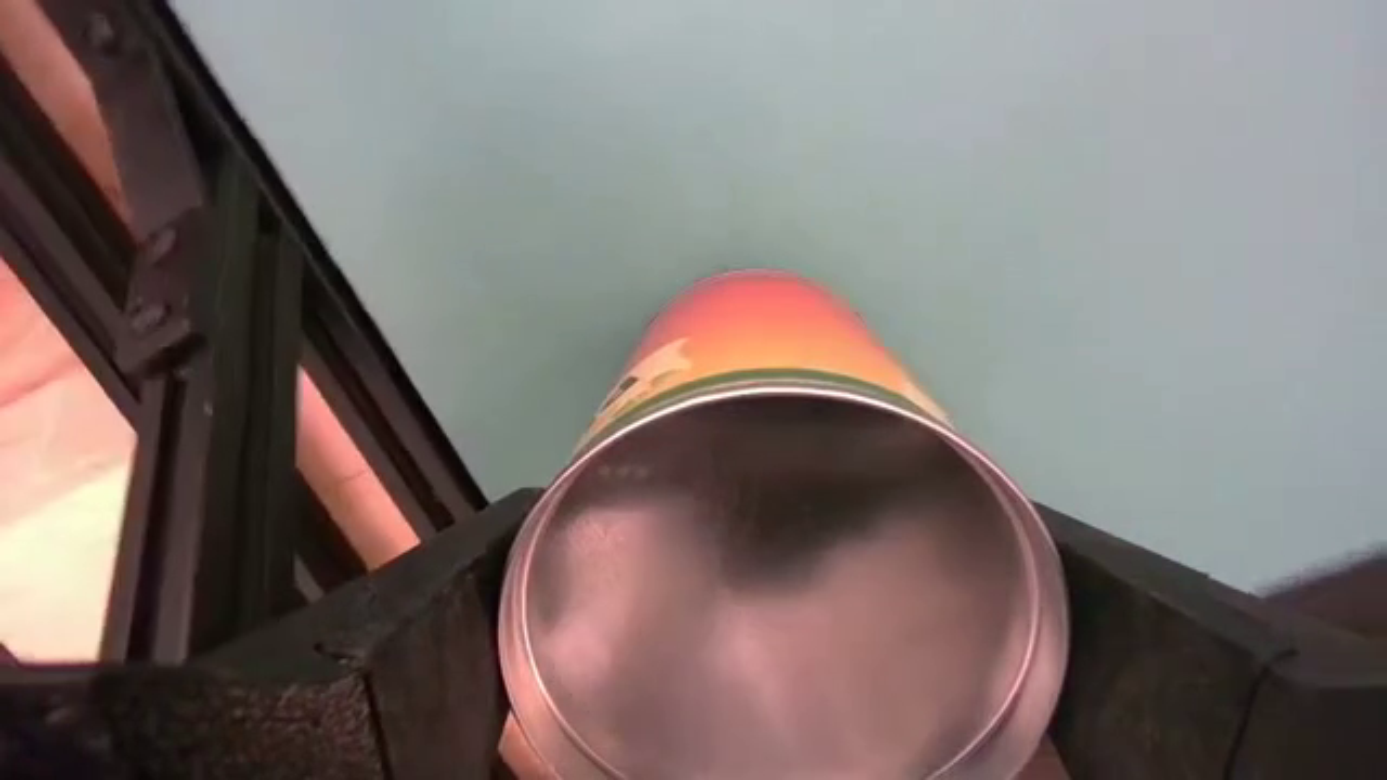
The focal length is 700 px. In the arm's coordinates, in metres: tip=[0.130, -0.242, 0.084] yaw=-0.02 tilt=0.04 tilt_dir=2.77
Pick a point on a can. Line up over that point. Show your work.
Can: at (783, 551)
Where the gripper would land: (764, 519)
Gap right in the picture ≈ 0.002 m
Gap up in the picture ≈ 0.003 m
Picture right, in the arm's axes = (cos(yaw), sin(yaw)) = (cos(-0.02), sin(-0.02)) = (1.000, -0.020)
Picture up, in the arm's axes = (-sin(yaw), cos(yaw)) = (0.020, 1.000)
Move = gap right × picture right + gap up × picture up = 0.002 × (1.000, -0.020) + 0.003 × (0.020, 1.000) = (0.002, 0.003) m
Goal = tip + move = (0.130, -0.242) + (0.002, 0.003) = (0.132, -0.239) m
Distance to move = √(0.002² + 0.003²) = 0.004 m
Lined up to begin with (within 0.02 m)? 0.004 < 0.02, so yes
